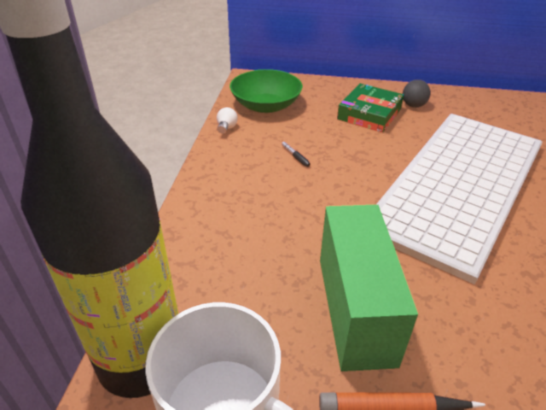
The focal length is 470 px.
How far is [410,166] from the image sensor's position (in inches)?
23.55

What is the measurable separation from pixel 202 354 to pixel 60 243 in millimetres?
170

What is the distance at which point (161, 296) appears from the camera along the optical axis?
33.0 cm

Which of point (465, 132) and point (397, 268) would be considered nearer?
point (397, 268)

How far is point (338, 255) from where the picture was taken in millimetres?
395

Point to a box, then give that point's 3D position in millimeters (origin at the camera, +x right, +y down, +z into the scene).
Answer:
(370, 107), at (144, -144, 689)

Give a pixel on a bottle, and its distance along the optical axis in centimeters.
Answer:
[89,203], 25.4 centimeters

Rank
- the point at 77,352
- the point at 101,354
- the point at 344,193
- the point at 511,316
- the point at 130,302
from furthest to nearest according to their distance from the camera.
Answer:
the point at 77,352, the point at 344,193, the point at 511,316, the point at 101,354, the point at 130,302

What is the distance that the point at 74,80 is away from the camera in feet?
0.762

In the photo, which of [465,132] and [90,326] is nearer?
[90,326]

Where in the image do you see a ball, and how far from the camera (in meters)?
(416,93), 0.714 meters

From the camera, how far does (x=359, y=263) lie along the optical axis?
38.8 cm

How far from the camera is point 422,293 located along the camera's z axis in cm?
46.1

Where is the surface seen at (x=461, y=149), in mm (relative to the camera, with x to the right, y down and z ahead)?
(255, -75, 631)

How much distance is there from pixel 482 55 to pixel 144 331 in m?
0.727

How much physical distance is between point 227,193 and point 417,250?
23.3 cm

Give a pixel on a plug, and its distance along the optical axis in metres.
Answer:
[297,155], 0.625 metres

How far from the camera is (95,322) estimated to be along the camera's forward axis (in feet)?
1.020

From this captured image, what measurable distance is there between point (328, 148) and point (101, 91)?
2164mm

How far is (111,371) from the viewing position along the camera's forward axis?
0.353 m

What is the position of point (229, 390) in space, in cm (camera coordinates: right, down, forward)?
(-3.5, 15.0, 37.9)
